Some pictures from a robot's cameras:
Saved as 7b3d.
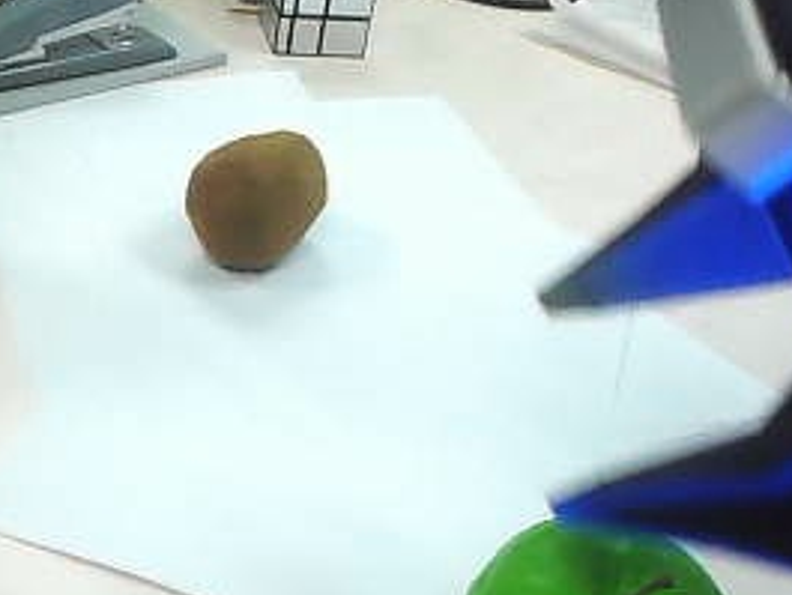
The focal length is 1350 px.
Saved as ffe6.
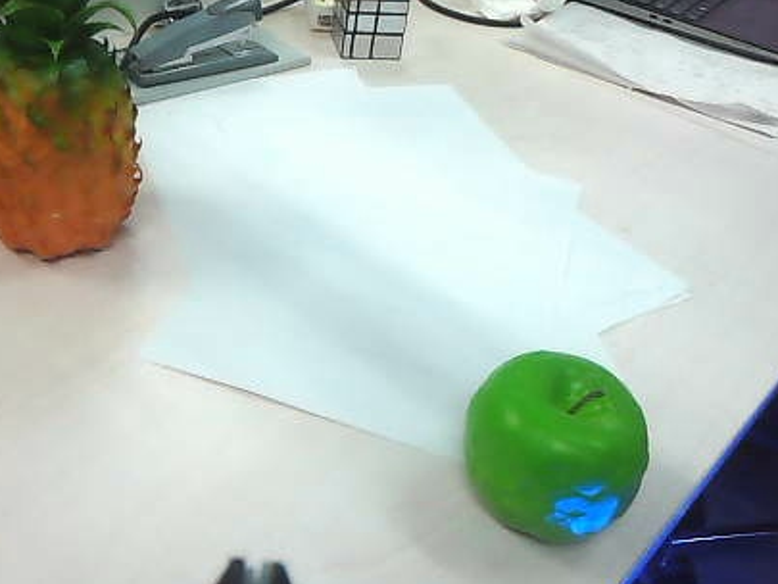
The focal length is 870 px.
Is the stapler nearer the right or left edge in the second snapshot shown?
Left.
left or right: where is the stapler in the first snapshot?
Left.
